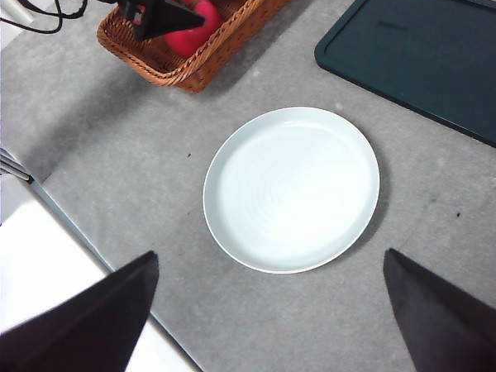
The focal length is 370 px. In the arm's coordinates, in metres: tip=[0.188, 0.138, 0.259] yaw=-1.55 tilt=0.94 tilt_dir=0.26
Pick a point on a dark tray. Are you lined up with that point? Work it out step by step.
Dark tray: pixel (446, 57)
Going straight down, the gripper lands at: (356, 343)
Error right in the picture ≈ 0.131 m
Error up in the picture ≈ 0.280 m
Picture right, in the arm's axes = (cos(yaw), sin(yaw)) = (cos(-1.55), sin(-1.55)) = (0.021, -1.000)
Picture up, in the arm's axes = (-sin(yaw), cos(yaw)) = (1.000, 0.021)
Move = error right × picture right + error up × picture up = 0.131 × (0.021, -1.000) + 0.280 × (1.000, 0.021) = (0.283, -0.125) m
Target = tip + move = (0.188, 0.138) + (0.283, -0.125) = (0.471, 0.013) m
Length of the move = √(0.283² + (-0.125)²) = 0.309 m
Lined up (within 0.02 m)? 0.309 ≥ 0.02, so no
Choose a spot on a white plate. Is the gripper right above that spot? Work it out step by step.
White plate: pixel (291, 188)
Going straight down, the gripper lands at: (356, 343)
Error right in the picture ≈ -0.049 m
Error up in the picture ≈ 0.149 m
Picture right, in the arm's axes = (cos(yaw), sin(yaw)) = (cos(-1.55), sin(-1.55)) = (0.021, -1.000)
Picture up, in the arm's axes = (-sin(yaw), cos(yaw)) = (1.000, 0.021)
Move = error right × picture right + error up × picture up = -0.049 × (0.021, -1.000) + 0.149 × (1.000, 0.021) = (0.148, 0.052) m
Target = tip + move = (0.188, 0.138) + (0.148, 0.052) = (0.336, 0.190) m
Length of the move = √(0.148² + 0.052²) = 0.157 m
Lined up (within 0.02 m)? 0.157 ≥ 0.02, so no
